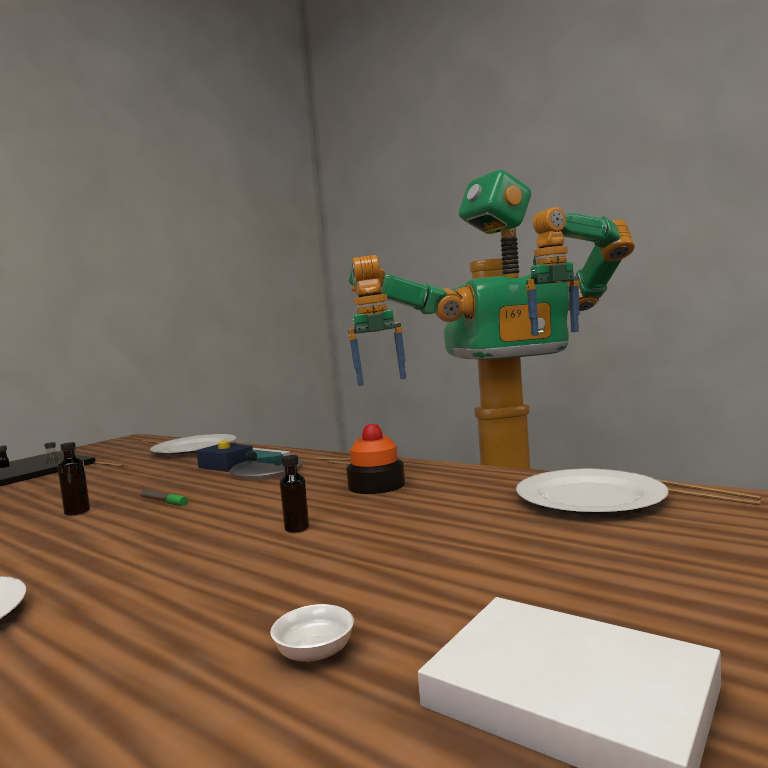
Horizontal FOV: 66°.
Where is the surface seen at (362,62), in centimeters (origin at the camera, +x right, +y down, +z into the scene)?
(-12.8, -191.3, 349.2)

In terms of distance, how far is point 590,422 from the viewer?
2966mm

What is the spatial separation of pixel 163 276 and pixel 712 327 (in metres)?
2.589

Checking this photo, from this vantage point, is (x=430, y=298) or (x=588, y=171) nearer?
(x=430, y=298)

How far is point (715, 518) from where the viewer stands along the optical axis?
0.921 m

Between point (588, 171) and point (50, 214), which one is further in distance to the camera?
point (588, 171)

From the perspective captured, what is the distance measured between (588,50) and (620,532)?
2.627 metres

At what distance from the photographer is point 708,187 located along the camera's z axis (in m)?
2.523

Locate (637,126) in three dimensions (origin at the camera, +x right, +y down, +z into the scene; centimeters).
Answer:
(114.7, -116.5, 265.6)

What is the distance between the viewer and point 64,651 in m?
0.683

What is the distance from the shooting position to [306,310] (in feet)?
12.259

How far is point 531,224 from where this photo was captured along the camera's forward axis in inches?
118.51

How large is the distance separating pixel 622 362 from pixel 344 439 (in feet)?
6.211

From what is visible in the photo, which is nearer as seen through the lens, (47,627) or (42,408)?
(47,627)

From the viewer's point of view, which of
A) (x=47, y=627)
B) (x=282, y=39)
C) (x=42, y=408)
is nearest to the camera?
(x=47, y=627)

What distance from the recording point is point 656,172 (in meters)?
2.635

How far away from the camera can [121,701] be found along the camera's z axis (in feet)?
1.900

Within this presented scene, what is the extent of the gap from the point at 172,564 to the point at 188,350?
2.281m

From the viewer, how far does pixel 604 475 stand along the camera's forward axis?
1.147 metres

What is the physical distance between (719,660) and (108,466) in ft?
5.262

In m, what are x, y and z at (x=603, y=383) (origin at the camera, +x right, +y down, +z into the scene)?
(1.085, -0.002, 2.901)

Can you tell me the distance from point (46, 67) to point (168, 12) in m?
0.783

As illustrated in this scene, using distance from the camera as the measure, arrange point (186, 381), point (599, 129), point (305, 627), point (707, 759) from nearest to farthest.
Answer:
point (707, 759)
point (305, 627)
point (599, 129)
point (186, 381)
